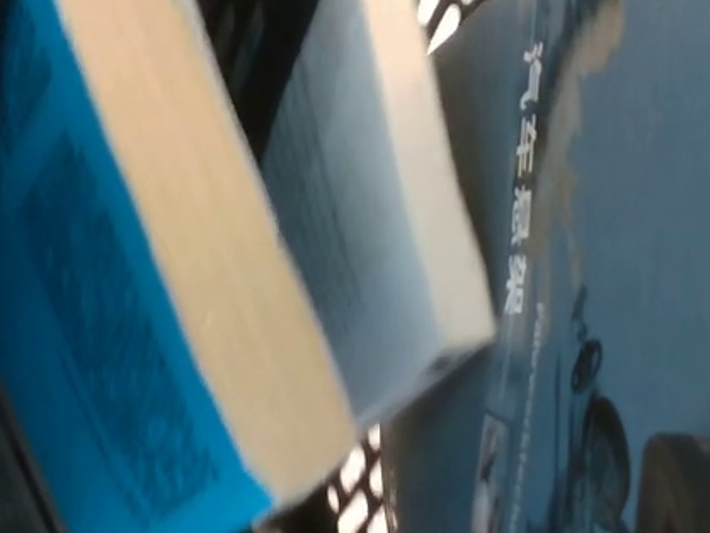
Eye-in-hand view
In this photo, of point 276,45 and the blue-covered book at pixel 89,338, the one closer to the camera is the blue-covered book at pixel 89,338.
